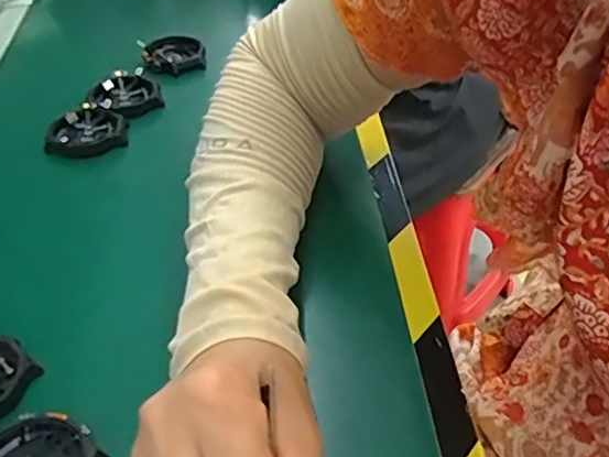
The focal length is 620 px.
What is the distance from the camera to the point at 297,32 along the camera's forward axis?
13.19 inches

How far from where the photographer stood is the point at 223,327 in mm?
248

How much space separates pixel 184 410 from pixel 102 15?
587mm

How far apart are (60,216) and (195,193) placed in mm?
166

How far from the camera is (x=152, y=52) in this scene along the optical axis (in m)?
0.539

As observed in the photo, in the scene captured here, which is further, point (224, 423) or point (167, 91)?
point (167, 91)

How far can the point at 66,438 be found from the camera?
0.865 feet

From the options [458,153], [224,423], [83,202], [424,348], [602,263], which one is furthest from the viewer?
[458,153]

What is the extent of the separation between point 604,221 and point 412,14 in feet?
0.401

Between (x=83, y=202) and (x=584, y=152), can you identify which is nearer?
(x=584, y=152)

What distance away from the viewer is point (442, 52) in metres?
0.295

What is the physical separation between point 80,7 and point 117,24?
3.7 cm

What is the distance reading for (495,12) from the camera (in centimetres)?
24.2

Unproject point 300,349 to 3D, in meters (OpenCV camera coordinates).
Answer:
(-0.002, 0.052, 0.259)

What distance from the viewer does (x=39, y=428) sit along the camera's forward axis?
269 mm

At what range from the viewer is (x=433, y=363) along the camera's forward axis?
0.290 metres

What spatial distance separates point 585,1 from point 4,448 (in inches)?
11.53

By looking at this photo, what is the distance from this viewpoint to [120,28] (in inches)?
27.24

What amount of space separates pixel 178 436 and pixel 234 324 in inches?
2.62

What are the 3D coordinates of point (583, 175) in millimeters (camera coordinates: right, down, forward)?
(106, -20, 234)

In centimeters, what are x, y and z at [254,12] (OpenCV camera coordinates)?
(-5.7, -24.9, 76.3)

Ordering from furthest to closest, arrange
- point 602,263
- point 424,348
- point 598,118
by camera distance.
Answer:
point 424,348, point 602,263, point 598,118

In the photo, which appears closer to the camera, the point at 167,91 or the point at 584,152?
the point at 584,152
